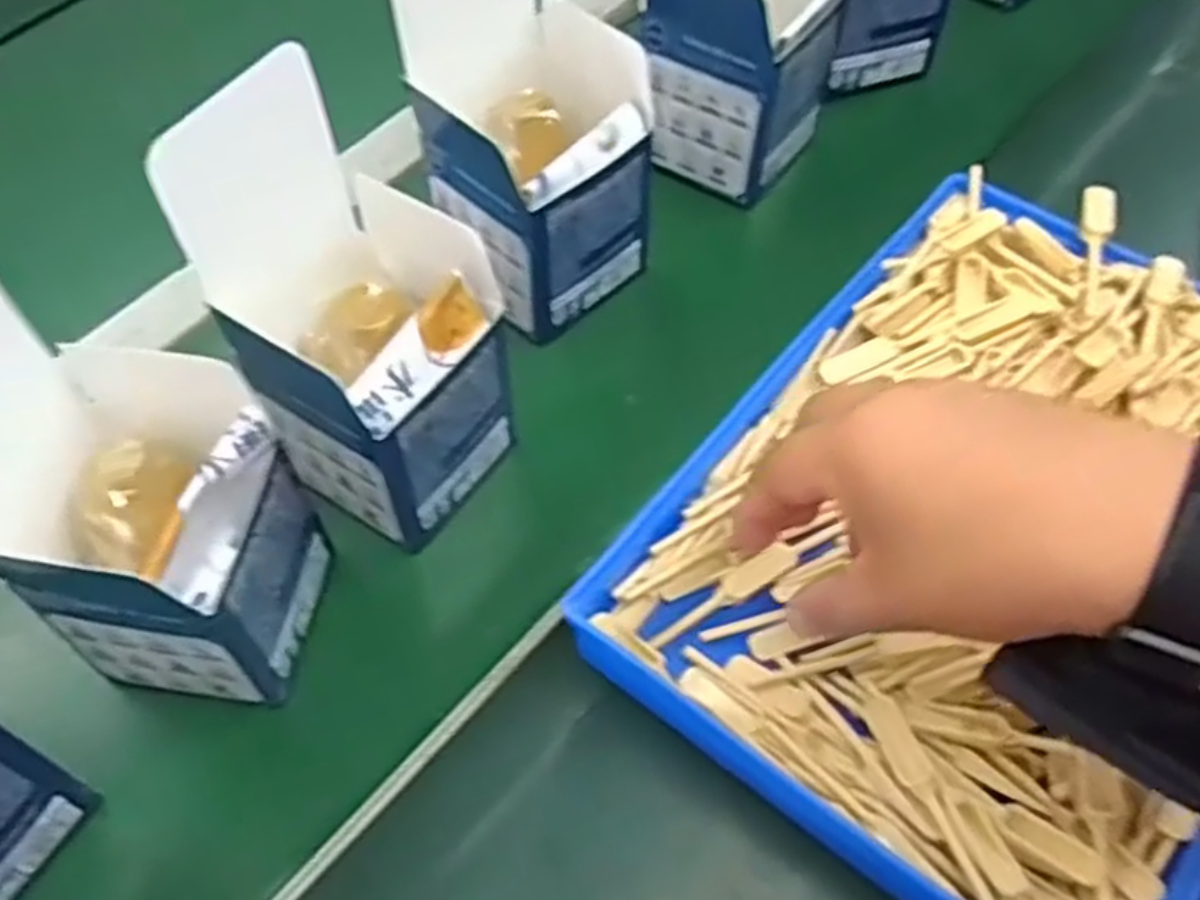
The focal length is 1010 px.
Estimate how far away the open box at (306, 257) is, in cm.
41.4
